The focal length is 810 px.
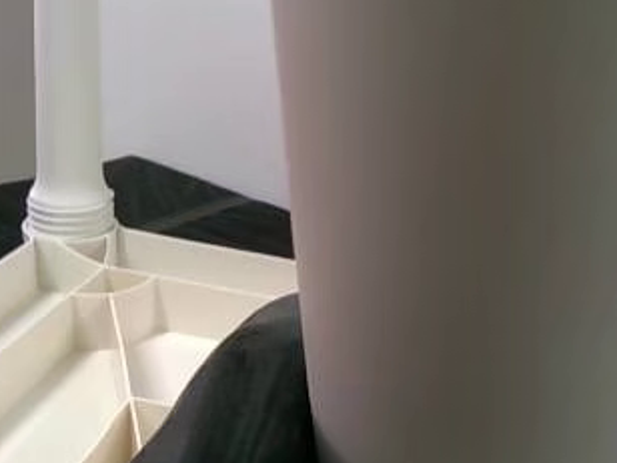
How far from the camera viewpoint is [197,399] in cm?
6.8

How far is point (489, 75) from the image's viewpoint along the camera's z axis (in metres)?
0.05

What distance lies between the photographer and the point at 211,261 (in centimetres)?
50.3

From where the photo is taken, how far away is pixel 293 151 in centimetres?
5.9

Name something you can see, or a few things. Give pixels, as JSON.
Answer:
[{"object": "leg", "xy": [559, 173]}]

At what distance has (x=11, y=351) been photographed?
1.318 ft

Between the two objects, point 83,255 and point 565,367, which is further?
point 83,255

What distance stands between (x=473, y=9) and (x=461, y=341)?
0.072 feet

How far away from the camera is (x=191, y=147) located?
74.6cm

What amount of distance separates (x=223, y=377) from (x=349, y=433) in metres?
0.01

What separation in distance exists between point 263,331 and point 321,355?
13 millimetres

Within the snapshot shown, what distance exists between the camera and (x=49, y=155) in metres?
0.51

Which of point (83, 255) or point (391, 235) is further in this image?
point (83, 255)

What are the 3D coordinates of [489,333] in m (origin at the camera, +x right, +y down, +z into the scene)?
(0.012, 0.007, 0.053)

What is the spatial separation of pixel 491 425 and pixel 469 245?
0.01 metres

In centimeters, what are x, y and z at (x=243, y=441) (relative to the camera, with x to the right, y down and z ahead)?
(-0.5, 1.6, 6.3)

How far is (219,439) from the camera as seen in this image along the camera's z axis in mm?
63
